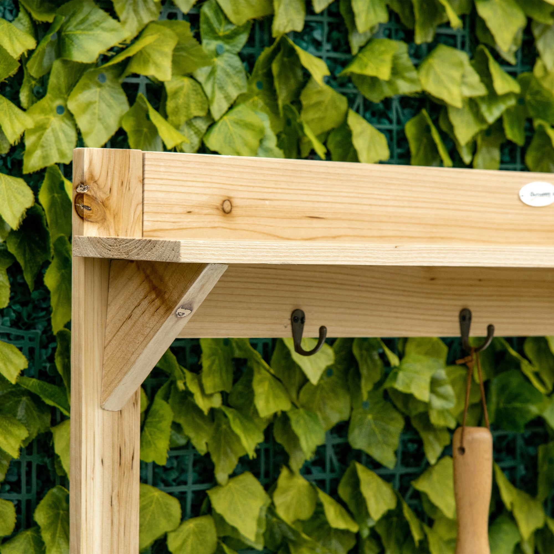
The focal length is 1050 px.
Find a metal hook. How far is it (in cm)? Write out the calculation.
Position in the image: (299, 330)
Opposite edges: (292, 312), (315, 352)
Size in the image = √((315 − 292)² + (352 − 312)²) = 46 px
Physical size ≈ 3.3 cm
Distance = focal length × physical size ÷ size in the image = 1050 × 3.3 ÷ 46 = 75.3 cm
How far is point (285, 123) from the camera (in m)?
0.891
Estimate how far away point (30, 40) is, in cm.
79.4
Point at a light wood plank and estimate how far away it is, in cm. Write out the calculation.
Position in the image: (148, 318)
Opposite edges: (102, 406), (179, 264)
Size in the image = √((179 − 102)² + (406 − 264)²) = 162 px
Physical size ≈ 10.0 cm
Distance = focal length × physical size ÷ size in the image = 1050 × 10.0 ÷ 162 = 64.8 cm
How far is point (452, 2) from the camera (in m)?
0.949
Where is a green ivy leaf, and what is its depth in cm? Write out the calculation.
Position in the image: (59, 283)
Opposite edges: (56, 331), (64, 192)
Size in the image = √((64 − 56)² + (331 − 192)²) = 139 px
Physical size ≈ 10.9 cm
Distance = focal length × physical size ÷ size in the image = 1050 × 10.9 ÷ 139 = 82.3 cm
